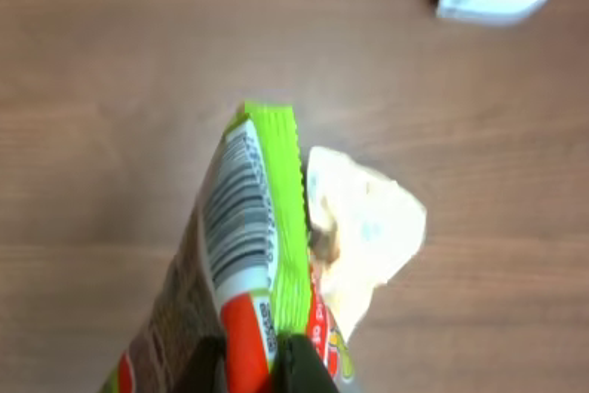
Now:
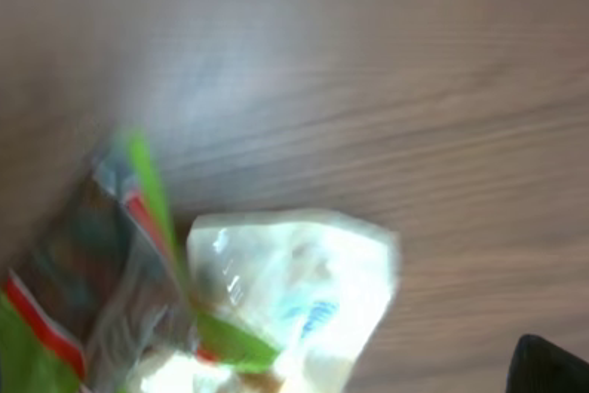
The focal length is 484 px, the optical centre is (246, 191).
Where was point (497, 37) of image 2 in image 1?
[497, 90]
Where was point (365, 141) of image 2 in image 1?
[403, 154]
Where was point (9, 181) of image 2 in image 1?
[182, 163]
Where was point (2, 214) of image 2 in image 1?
[175, 183]
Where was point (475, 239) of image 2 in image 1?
[483, 228]
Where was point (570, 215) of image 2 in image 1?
[557, 217]
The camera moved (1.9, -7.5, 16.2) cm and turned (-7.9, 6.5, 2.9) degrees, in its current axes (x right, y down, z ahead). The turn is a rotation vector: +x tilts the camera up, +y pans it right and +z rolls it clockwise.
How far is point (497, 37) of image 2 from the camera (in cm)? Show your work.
Same point in image 1: (497, 90)
Lens distortion: small
With the camera's turn undone = (497, 90) rotated by (7.9, -6.5, -2.9) degrees = (432, 14)
Shift in x = 432 - 497 = -65 px
Pixels from centre = 432 - 246 = 186 px
Depth = (focal length · move right - pixels from centre · move ahead) / shift = (484 · 1.9 - 186 · 16.2) / (-65) = (919.6 - 3013.2) / (-65) = -2093.6 / (-65) = 32.2 cm
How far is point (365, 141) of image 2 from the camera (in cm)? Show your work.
Same point in image 1: (403, 154)
Lens distortion: small
With the camera's turn undone = (403, 154) rotated by (7.9, -6.5, -2.9) degrees = (343, 81)
Shift in y = 81 - 141 = -60 px
Pixels from centre = 81 - 191 = -110 px
Depth = (focal length · move down - pixels from centre · move ahead) / shift = (484 · (-7.5) - (-110) · 16.2) / (-60) = (-3630 - (-1782)) / (-60) = -1848 / (-60) = 30.8 cm
